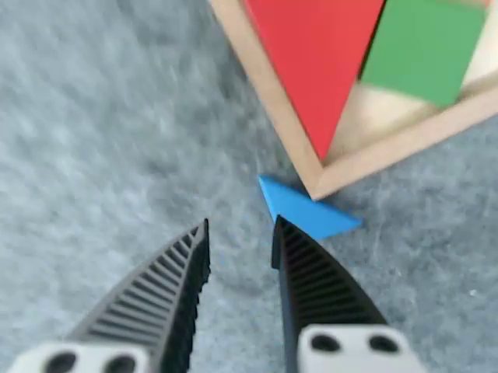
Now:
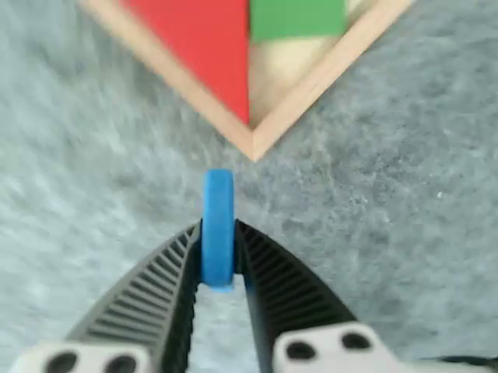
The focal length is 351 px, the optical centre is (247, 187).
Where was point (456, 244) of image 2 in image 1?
[466, 346]
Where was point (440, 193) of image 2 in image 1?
[473, 291]
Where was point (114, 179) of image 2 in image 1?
[146, 162]
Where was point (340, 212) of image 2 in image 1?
[369, 277]
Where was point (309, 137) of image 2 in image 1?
[371, 189]
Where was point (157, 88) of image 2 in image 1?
[236, 83]
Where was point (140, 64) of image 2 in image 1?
[229, 52]
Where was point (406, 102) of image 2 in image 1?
[475, 190]
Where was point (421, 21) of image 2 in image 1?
out of view
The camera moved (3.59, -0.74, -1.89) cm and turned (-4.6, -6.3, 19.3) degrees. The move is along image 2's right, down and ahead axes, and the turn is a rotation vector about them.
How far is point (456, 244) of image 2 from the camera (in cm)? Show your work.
Match in image 1: (466, 346)
Lens distortion: small
Corrected for the turn = (466, 346) rotated by (4.6, 6.3, -19.3) degrees = (556, 234)
Parallax in x = 556 - 456 = 100 px
Pixels from centre = 556 - 247 = 309 px
Depth = (focal length * move right - pixels from centre * move ahead) / parallax = (351 * 3.59 - 309 * (-1.89)) / 100 = (1260.09 - (-584.01)) / 100 = 1844.1 / 100 = 18.4 cm
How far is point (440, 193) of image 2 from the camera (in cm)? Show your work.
Match in image 1: (473, 291)
Lens distortion: small
Corrected for the turn = (473, 291) rotated by (4.6, 6.3, -19.3) degrees = (548, 177)
Parallax in x = 548 - 440 = 108 px
Pixels from centre = 548 - 247 = 301 px
Depth = (focal length * move right - pixels from centre * move ahead) / parallax = (351 * 3.59 - 301 * (-1.89)) / 108 = (1260.09 - (-568.89)) / 108 = 1828.98 / 108 = 16.9 cm
